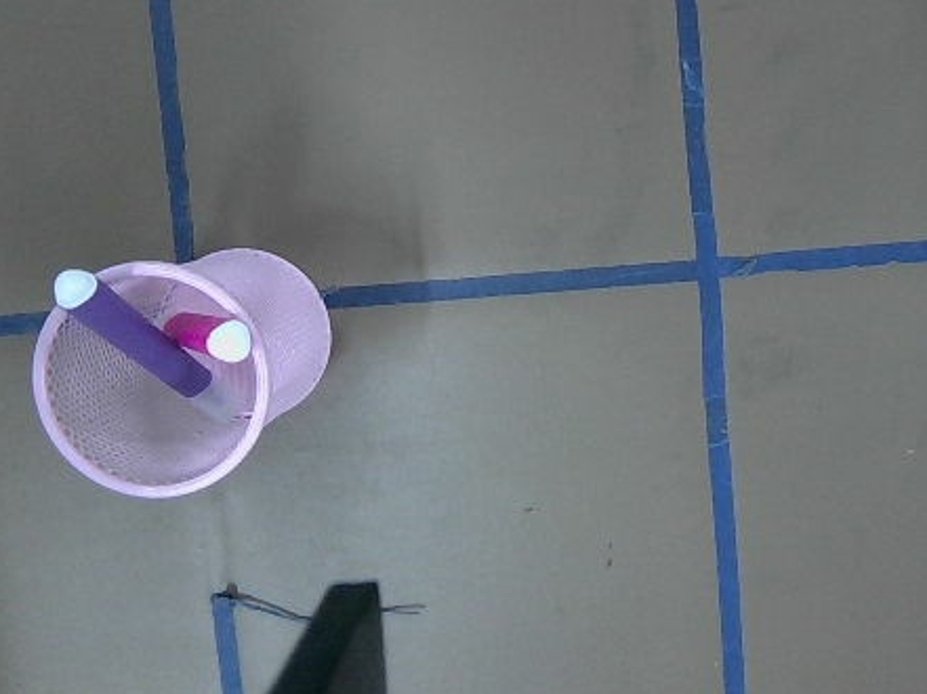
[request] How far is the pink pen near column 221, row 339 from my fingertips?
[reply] Distance is 251 millimetres.
